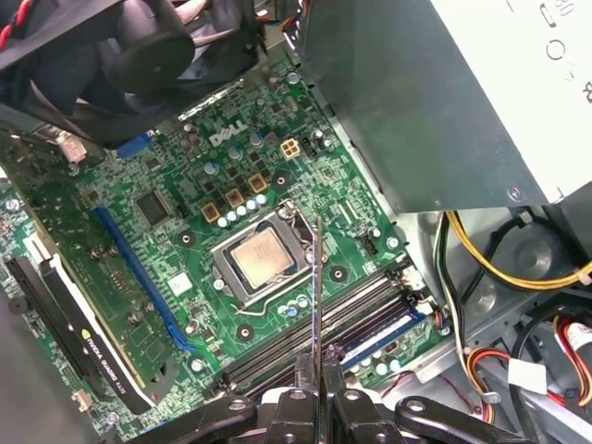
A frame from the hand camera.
Operator: Tell me the distance from the camera to the power supply sticker at [555, 38]. Reply in plain English.
Robot: 4.5 inches from the camera.
Operator: What distance is the motherboard at [190, 236] from the camera at? Reply in plain English.
Robot: That's 9.7 inches.
Operator: Any idea how far the graphics card at [88, 338] is from the power supply sticker at [555, 38]? Reply in plain English.
Robot: Somewhere around 8.7 inches.
Operator: Quick one: depth of the graphics card at [88, 338]? Reply in plain English.
Robot: Approximately 6.9 inches.
Operator: From where this photo was taken, how far away is point [322, 54]? Reply in plain English.
Robot: Roughly 8.6 inches.
